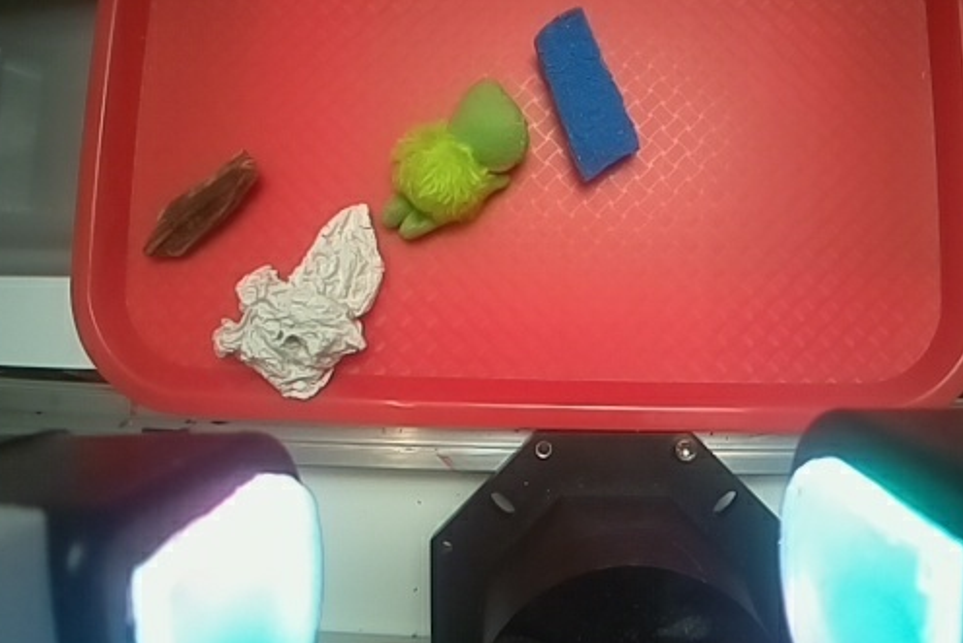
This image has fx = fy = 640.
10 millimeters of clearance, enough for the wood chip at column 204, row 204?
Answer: nope
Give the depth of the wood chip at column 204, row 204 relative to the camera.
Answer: approximately 313 millimeters
